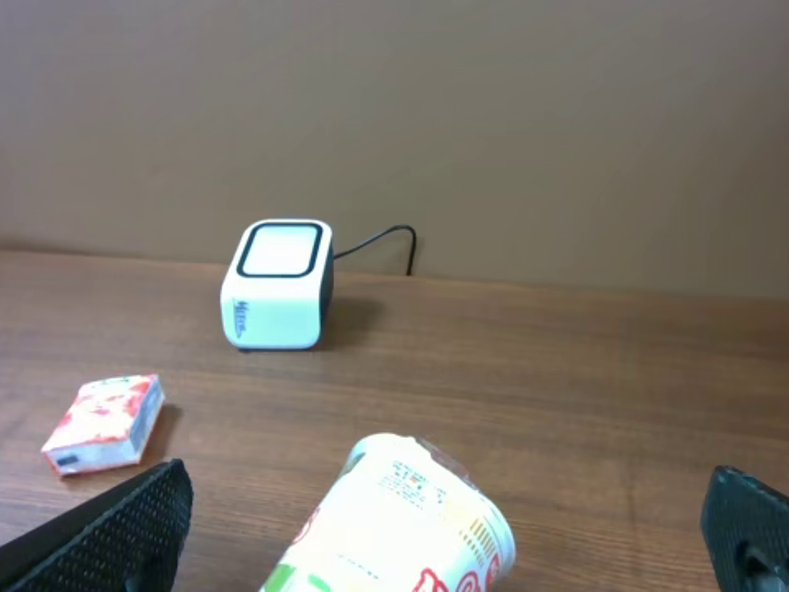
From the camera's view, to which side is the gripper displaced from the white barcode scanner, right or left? right
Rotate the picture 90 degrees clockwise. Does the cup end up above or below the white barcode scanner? below
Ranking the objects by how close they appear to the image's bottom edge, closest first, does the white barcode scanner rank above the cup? no
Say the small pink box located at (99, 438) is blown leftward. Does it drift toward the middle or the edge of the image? the edge
